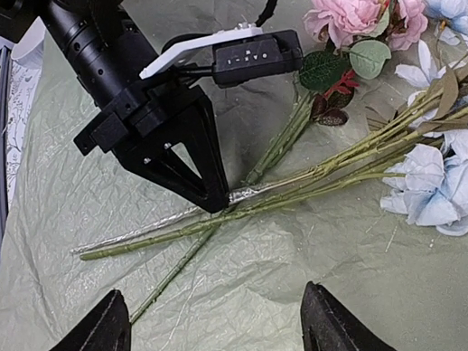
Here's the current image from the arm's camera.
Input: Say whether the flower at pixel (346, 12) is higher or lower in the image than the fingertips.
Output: In the image, the flower at pixel (346, 12) appears higher than the fingertips.
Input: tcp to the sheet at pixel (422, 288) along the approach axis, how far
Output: 3.1 centimetres from the fingertips.
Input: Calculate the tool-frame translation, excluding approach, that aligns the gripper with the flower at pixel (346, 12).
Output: Move the gripper 10.7 centimetres right and 9.3 centimetres up.
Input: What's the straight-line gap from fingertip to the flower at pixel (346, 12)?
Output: It measures 22.6 centimetres.
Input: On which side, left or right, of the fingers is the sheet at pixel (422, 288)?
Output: Right, as far as I can tell.
